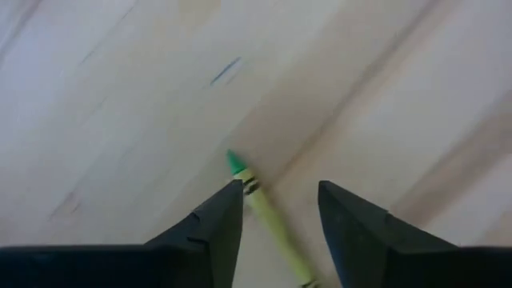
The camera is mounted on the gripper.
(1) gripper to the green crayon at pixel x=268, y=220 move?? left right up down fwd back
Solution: 0.5 centimeters to the left, then 2.8 centimeters down, then 1.9 centimeters forward
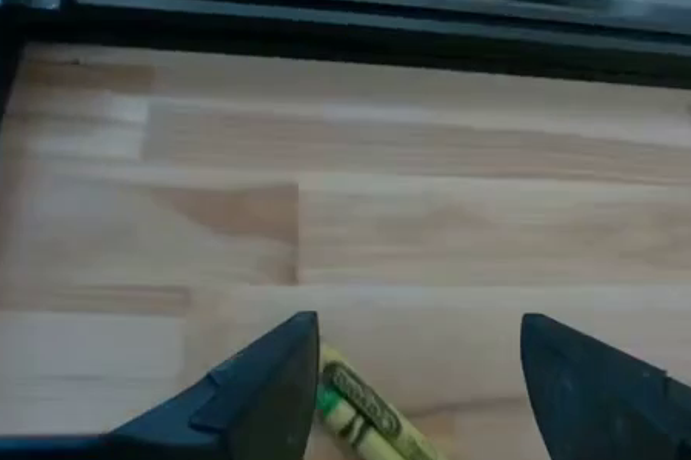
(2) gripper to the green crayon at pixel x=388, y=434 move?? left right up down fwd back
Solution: 0.7 centimeters to the left, then 4.7 centimeters down, then 2.4 centimeters forward
